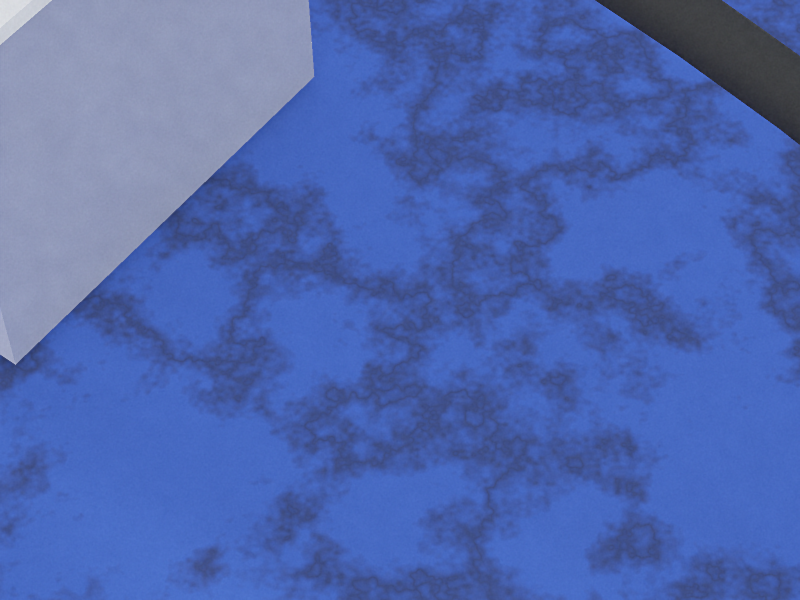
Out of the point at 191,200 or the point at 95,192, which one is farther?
the point at 191,200

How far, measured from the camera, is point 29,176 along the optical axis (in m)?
0.536

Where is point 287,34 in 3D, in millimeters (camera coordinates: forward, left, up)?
(605, 30, 71)

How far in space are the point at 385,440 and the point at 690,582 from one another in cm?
8.3

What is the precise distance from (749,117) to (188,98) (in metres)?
0.155

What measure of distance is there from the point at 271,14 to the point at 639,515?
16.3cm

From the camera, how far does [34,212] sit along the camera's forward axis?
0.545m

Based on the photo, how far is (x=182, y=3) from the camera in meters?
0.554

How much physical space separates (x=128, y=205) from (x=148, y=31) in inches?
2.08

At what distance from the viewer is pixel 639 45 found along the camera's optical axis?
2.090 feet

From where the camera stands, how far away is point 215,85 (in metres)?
0.587

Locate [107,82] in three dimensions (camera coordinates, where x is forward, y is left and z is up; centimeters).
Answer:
(54.4, 7.0, 5.2)

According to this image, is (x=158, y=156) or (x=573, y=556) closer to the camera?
(x=573, y=556)

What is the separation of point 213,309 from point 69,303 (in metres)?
0.037

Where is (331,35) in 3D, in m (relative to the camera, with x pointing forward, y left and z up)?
(0.642, 0.019, 0.075)

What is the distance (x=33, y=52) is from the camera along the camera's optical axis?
1.681ft

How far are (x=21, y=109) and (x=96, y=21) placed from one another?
2.8 centimetres

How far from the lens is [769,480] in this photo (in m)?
0.550

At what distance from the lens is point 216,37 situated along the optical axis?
576 mm

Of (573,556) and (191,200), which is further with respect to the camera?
(191,200)

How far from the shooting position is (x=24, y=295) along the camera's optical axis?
1.837 ft
